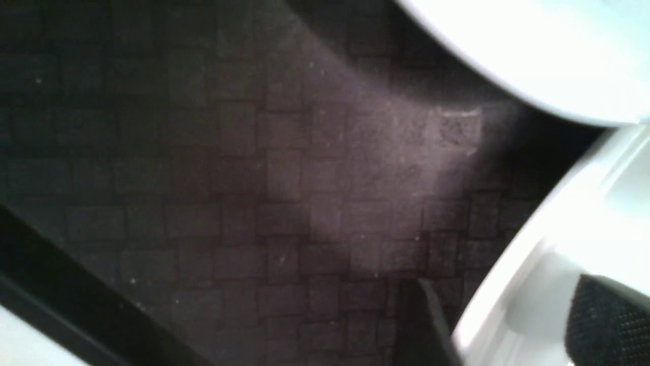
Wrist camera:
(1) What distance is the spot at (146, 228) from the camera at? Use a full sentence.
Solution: The distance between the lens and the spot at (146, 228) is 10 centimetres.
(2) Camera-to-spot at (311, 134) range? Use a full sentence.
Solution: From the look of it, the spot at (311, 134) is 10 centimetres from the camera.
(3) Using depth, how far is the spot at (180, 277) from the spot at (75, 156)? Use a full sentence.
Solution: In the real scene, the spot at (180, 277) and the spot at (75, 156) are separated by 3 centimetres, point to point.
